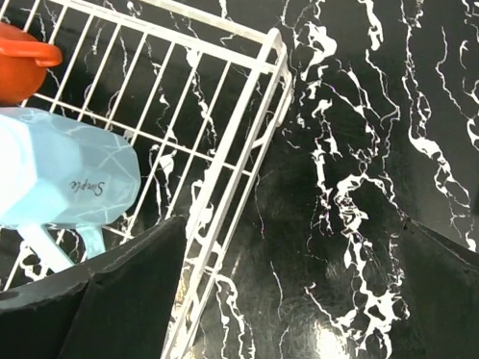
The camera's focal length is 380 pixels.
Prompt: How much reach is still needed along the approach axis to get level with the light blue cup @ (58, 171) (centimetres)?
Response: 6.4 centimetres ahead.

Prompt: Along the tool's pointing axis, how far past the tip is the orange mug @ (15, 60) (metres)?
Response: Estimated 0.182 metres.

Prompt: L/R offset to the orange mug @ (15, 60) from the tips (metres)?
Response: About 0.217 metres to the left.

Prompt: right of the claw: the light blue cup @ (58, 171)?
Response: no

